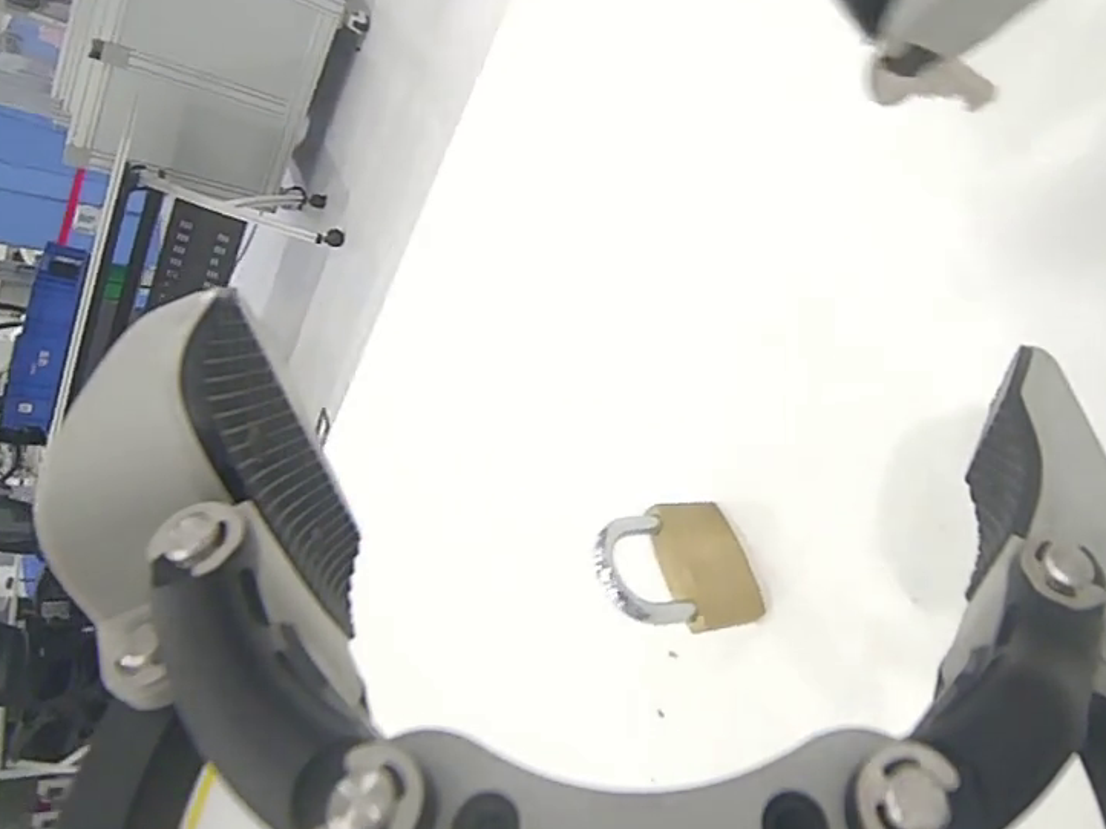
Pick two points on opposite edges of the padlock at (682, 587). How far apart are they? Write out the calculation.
Real size ~ 4.5 cm
Opposite edges: (651, 505), (700, 632)
Size in the image = sqrt((700 - 651)**2 + (632 - 505)**2) = 136 px
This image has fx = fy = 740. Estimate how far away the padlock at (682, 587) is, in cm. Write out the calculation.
Distance = focal length * real size / size in the image = 740 * 4.5 / 136 = 24.5 cm
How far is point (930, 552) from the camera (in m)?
0.219
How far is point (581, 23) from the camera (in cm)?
39.4
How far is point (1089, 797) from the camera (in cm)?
17.8
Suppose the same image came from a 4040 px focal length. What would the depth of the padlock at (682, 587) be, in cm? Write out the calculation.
Distance = focal length * real size / size in the image = 4040 * 4.5 / 136 = 133.7 cm
